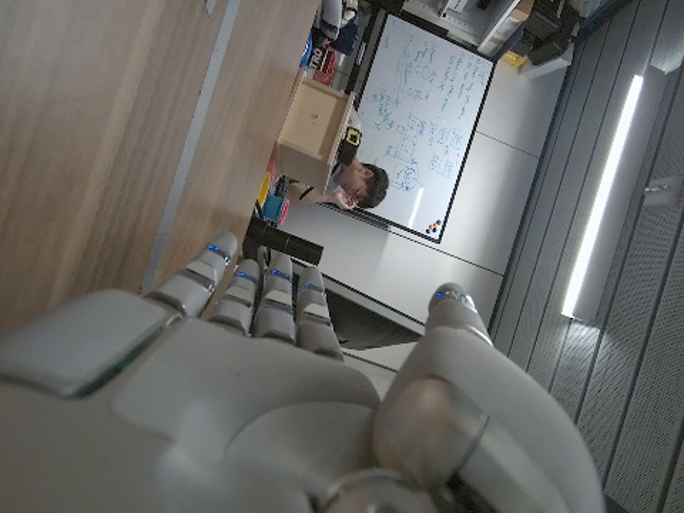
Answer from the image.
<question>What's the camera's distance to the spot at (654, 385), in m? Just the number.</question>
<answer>1.246</answer>
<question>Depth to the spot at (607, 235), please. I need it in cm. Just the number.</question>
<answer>158.4</answer>
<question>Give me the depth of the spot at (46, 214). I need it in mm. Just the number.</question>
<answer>134</answer>
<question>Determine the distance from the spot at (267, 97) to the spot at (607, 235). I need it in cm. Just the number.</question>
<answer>186.0</answer>
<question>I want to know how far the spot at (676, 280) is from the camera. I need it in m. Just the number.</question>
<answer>1.300</answer>
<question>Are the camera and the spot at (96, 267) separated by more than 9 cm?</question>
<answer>yes</answer>
